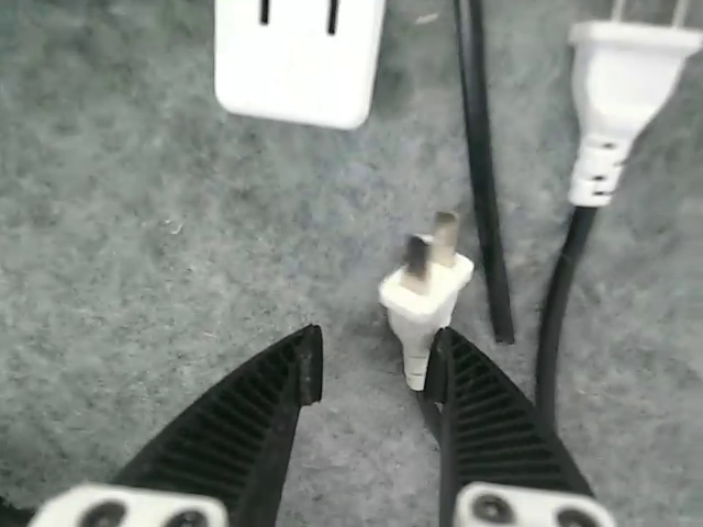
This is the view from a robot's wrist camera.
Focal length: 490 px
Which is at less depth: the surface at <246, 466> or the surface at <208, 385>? The surface at <246, 466>.
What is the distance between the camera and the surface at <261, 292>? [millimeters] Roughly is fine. 131 mm.
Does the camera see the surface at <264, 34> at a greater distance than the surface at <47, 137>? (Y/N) N.
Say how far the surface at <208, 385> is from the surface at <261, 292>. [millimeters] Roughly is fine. 35 mm.
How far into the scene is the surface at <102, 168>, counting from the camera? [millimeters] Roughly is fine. 117 mm.
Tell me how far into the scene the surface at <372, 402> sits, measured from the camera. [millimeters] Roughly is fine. 145 mm.
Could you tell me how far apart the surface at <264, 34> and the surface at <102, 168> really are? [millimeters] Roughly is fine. 56 mm.
